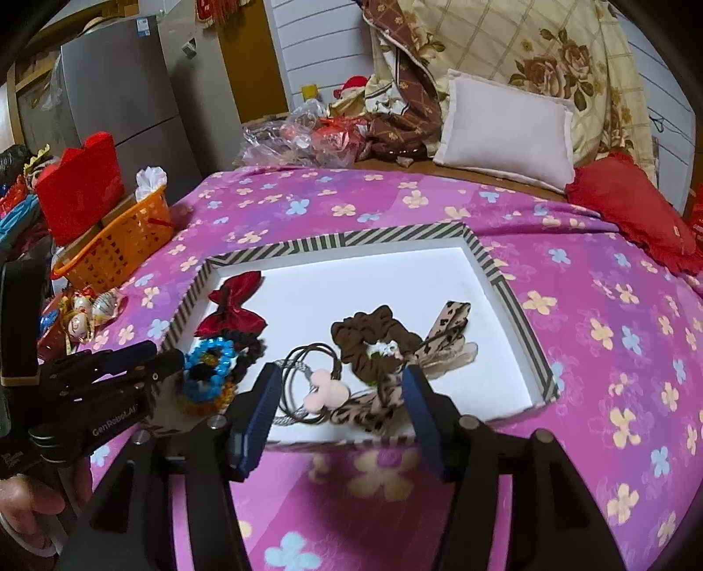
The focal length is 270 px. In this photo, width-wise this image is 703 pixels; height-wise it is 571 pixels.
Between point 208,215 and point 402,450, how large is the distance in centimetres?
57.5

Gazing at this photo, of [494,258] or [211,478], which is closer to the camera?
[211,478]

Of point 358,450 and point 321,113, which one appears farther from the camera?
point 321,113

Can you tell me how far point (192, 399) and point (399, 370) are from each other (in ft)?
0.597

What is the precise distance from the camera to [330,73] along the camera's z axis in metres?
0.787

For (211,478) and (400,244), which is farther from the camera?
(400,244)

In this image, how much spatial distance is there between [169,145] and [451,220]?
4.406ft

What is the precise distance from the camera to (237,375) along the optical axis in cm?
22.4

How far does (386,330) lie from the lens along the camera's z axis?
20.8 centimetres

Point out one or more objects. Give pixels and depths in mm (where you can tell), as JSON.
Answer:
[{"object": "blue bead bracelet", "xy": [211, 358]}, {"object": "leopard bow", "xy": [448, 327], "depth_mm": 194}, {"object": "orange basket", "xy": [119, 246], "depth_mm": 395}, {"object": "red cushion", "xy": [633, 211]}, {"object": "red bow clip", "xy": [233, 310], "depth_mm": 273}, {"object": "pink charm", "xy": [321, 391], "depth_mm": 198}]

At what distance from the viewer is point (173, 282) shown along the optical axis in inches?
14.71

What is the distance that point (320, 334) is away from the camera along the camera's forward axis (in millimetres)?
249

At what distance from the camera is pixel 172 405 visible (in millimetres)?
207

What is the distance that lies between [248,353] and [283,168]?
2.018 feet

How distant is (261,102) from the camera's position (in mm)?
984

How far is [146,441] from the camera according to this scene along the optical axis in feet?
0.201

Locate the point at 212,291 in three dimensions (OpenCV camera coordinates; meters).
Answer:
(-0.163, -0.011, 0.318)

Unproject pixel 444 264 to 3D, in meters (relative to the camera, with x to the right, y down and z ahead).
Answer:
(0.121, -0.041, 0.289)
